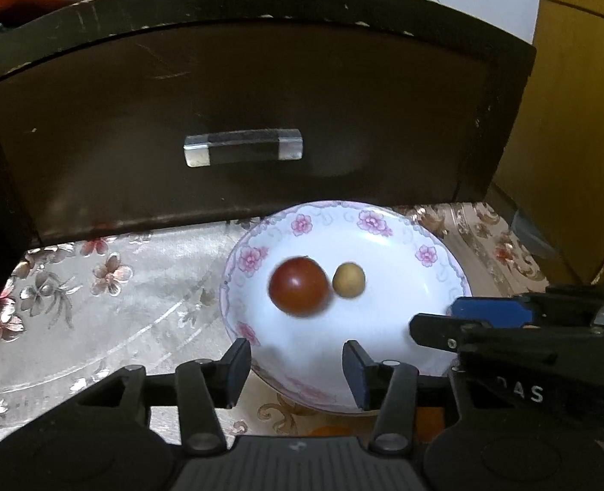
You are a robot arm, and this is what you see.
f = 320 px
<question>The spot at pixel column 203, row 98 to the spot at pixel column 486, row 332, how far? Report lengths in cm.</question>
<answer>The Euclidean distance from the spot at pixel column 203, row 98 to the spot at pixel column 486, row 332 measures 23.2 cm.</answer>
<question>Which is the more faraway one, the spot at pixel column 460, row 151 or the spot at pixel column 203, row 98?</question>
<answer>Of the spot at pixel column 460, row 151 and the spot at pixel column 203, row 98, the one with the larger depth is the spot at pixel column 460, row 151.</answer>
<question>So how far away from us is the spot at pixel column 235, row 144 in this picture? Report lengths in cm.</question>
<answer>From where the picture was taken, the spot at pixel column 235, row 144 is about 22.8 cm away.</answer>
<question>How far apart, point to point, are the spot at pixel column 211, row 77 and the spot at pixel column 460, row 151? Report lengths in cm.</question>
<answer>The estimated distance from the spot at pixel column 460, row 151 to the spot at pixel column 211, row 77 is 24.1 cm.</answer>
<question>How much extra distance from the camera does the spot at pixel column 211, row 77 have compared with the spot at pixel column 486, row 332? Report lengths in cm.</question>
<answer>Depth-wise, the spot at pixel column 211, row 77 exceeds the spot at pixel column 486, row 332 by 8.5 cm.</answer>
